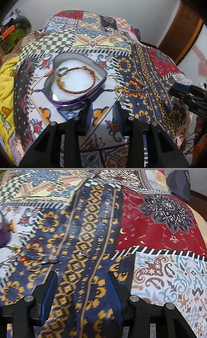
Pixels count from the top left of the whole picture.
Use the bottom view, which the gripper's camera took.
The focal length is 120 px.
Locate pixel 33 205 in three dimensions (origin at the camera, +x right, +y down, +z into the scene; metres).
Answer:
(-0.140, -0.100, 0.210)

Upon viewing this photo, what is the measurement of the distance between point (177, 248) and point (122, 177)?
15.79 inches

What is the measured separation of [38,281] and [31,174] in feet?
1.056

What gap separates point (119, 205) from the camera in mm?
212

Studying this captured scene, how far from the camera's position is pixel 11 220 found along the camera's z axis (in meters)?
0.203

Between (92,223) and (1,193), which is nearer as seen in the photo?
(92,223)

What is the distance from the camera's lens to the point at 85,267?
0.175 metres

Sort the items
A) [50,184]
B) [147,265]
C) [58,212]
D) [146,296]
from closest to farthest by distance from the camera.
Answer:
1. [146,296]
2. [147,265]
3. [58,212]
4. [50,184]

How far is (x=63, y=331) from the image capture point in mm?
123

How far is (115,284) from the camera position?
0.102 m

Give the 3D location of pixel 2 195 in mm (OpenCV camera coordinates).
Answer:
(-274, -162, 232)

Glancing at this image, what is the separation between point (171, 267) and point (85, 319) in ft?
0.353

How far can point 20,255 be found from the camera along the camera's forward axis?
0.560 ft

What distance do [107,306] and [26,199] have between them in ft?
0.842

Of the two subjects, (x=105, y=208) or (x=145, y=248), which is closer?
(x=145, y=248)

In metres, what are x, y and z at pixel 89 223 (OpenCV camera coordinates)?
(-0.023, -0.052, 0.206)

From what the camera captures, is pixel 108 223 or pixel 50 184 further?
pixel 50 184

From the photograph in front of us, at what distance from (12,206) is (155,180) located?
21.33 inches

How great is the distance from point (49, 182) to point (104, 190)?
0.133 m

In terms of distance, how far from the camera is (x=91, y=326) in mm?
116

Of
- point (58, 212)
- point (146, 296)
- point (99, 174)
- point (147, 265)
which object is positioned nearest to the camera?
point (146, 296)

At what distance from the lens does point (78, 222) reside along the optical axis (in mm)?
207

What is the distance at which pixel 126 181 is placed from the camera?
0.400 m
